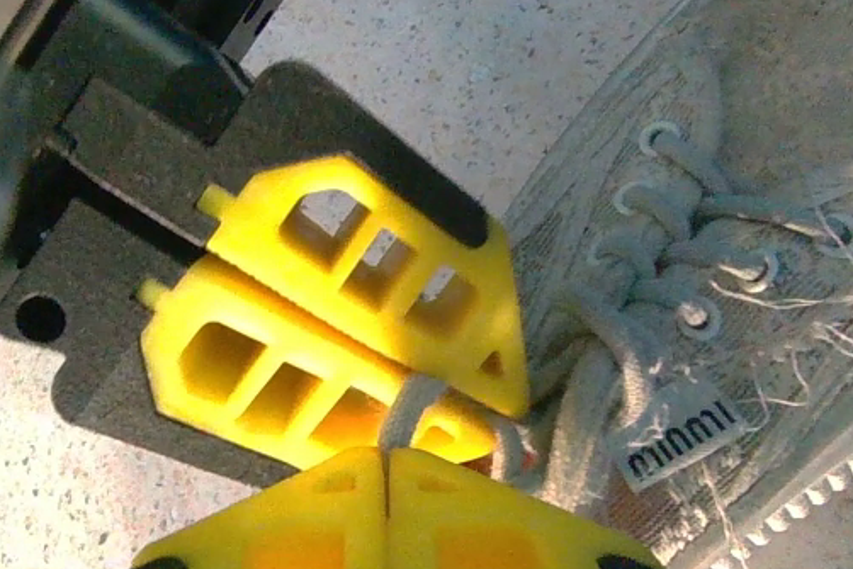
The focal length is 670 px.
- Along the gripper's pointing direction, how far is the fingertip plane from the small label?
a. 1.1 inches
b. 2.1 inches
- a. 1.1 inches
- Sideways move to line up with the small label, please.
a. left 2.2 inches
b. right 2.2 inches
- b. right 2.2 inches
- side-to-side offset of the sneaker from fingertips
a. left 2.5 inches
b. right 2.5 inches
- b. right 2.5 inches
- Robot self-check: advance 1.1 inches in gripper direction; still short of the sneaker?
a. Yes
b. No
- a. Yes
